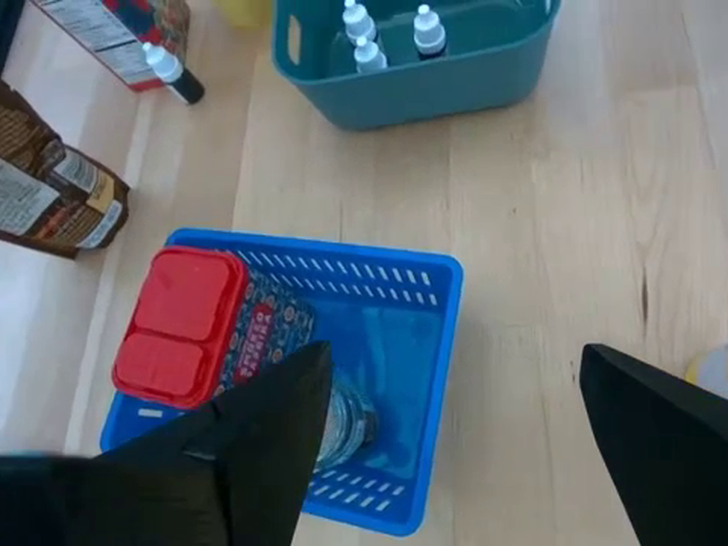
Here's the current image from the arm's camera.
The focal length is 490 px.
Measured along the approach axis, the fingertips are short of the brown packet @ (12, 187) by seventeen centimetres.
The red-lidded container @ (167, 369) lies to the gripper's left.
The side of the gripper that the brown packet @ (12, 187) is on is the left.
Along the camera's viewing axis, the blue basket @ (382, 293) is twenty-six centimetres out.
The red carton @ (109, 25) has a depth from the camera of thirty-one centimetres.
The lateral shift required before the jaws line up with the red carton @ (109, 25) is twenty centimetres to the left.
